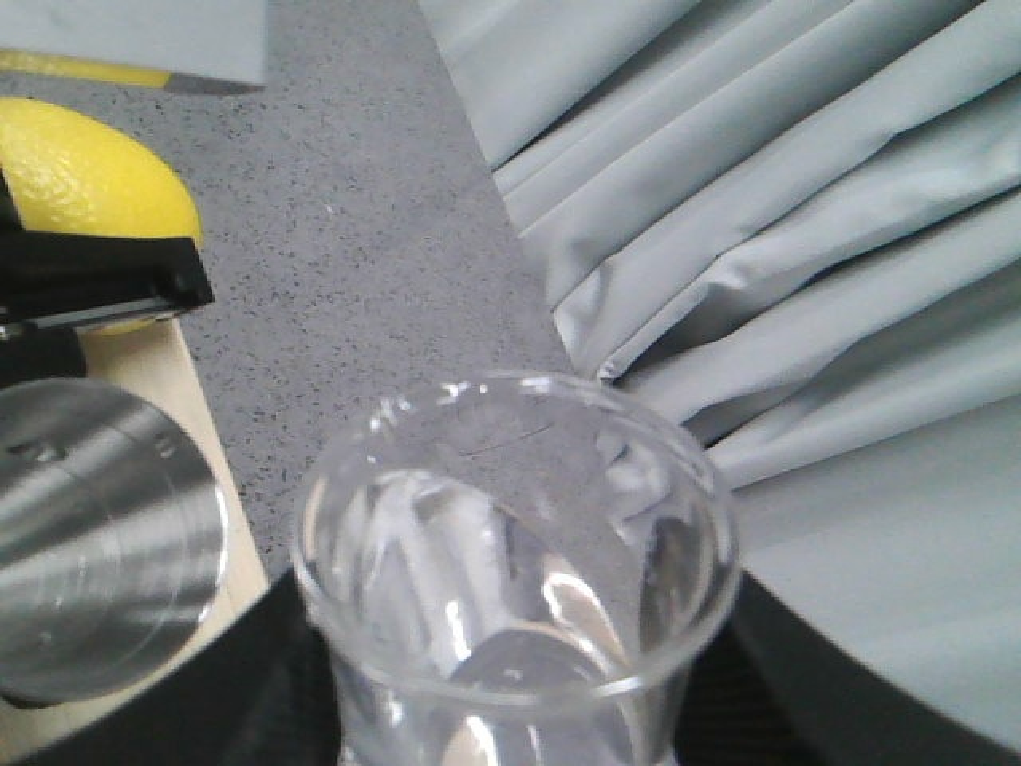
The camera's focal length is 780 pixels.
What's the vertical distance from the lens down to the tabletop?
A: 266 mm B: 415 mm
A
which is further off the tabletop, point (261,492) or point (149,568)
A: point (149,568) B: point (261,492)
A
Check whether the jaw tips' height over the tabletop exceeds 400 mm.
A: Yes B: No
B
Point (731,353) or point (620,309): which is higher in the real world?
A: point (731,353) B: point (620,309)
A
